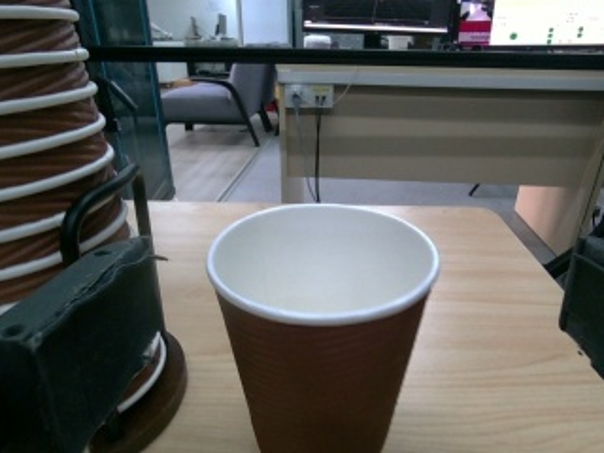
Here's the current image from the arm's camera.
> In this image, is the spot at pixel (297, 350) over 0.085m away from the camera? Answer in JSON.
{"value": true}
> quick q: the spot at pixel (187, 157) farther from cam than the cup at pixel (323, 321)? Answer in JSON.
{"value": true}
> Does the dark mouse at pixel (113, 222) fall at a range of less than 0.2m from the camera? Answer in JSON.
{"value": null}
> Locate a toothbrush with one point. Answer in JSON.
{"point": null}
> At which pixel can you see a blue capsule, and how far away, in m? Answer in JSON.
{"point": null, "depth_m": null}
